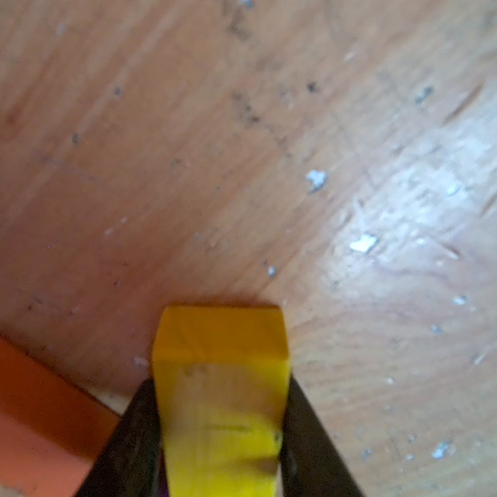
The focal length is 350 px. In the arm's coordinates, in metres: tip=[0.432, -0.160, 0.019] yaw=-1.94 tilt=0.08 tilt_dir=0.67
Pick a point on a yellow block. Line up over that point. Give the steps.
Yellow block: at (220, 348)
Going straight down, the gripper lands at: (218, 395)
Offset right in the picture: about 0.001 m
Offset up in the picture: about 0.030 m
Picture right, in the arm's axes = (cos(yaw), sin(yaw)) = (cos(-1.94), sin(-1.94)) = (-0.361, -0.933)
Picture up, in the arm's axes = (-sin(yaw), cos(yaw)) = (0.933, -0.361)
Move = offset right * picture right + offset up * picture up = 0.001 * (-0.361, -0.933) + 0.030 * (0.933, -0.361) = (0.028, -0.012) m
New position = tip + move = (0.432, -0.160) + (0.028, -0.012) = (0.460, -0.172) m
Distance to move = sqrt(0.028^2 + (-0.012)^2) = 0.030 m
Already lined up (within 0.02 m)? 0.030 >= 0.02, so no
